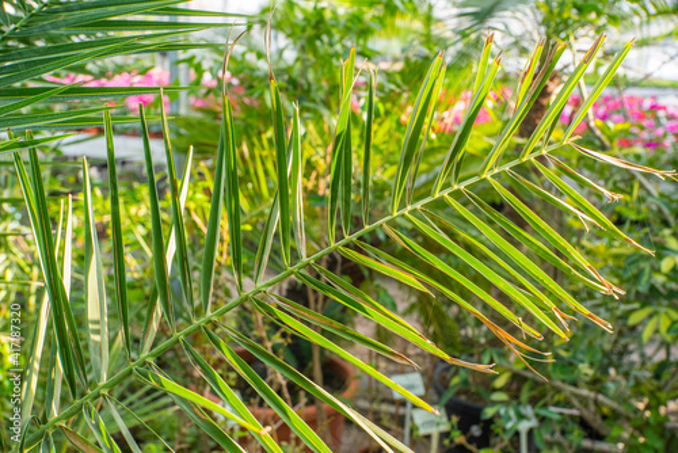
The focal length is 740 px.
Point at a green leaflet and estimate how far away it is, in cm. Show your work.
Position in the image: (117, 236)
Opposite edges: (106, 111), (128, 356)
Size in the image = sqrt((128 - 106)**2 + (356 - 111)**2) = 246 px
Real size ~ 25.0 cm
Depth = focal length * real size / size in the image = 740 * 25.0 / 246 = 75.2 cm
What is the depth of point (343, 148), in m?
0.81
